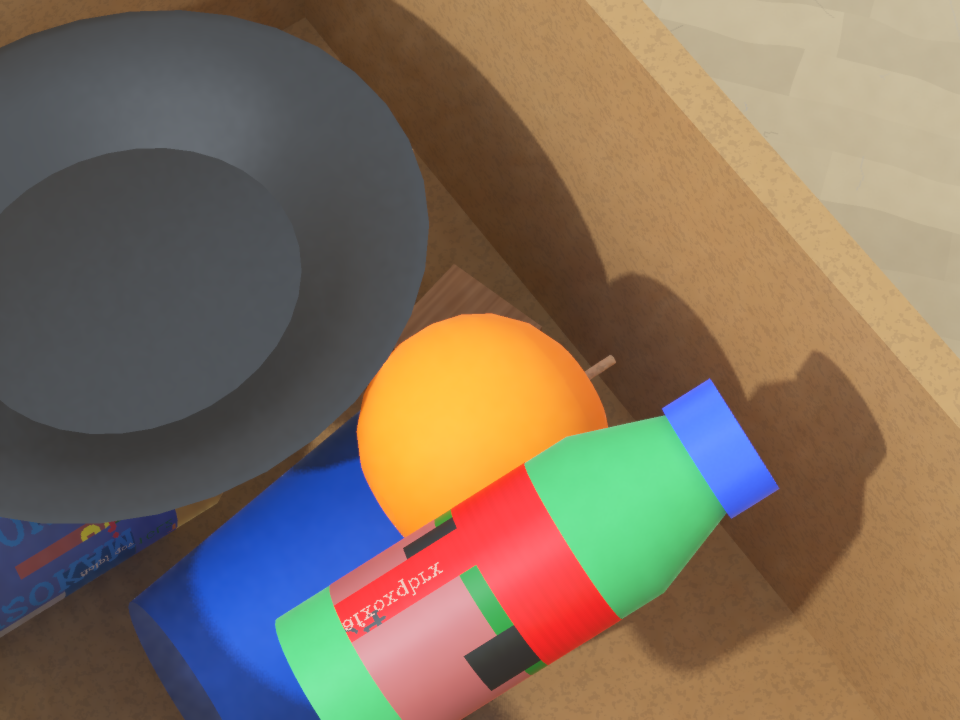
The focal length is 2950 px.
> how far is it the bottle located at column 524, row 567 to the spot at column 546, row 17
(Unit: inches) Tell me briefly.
They're about 6.4 inches apart.
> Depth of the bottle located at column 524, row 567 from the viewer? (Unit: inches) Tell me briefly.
Around 26.2 inches.
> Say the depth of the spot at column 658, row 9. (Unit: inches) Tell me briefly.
About 36.8 inches.
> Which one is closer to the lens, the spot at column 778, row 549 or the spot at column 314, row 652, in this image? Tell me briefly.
The spot at column 314, row 652, by the look of it.
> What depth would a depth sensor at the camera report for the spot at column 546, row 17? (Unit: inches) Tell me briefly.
Around 29.8 inches.
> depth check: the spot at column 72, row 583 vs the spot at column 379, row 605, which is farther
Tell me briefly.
The spot at column 72, row 583 is further.
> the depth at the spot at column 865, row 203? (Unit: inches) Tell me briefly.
35.5 inches or so.
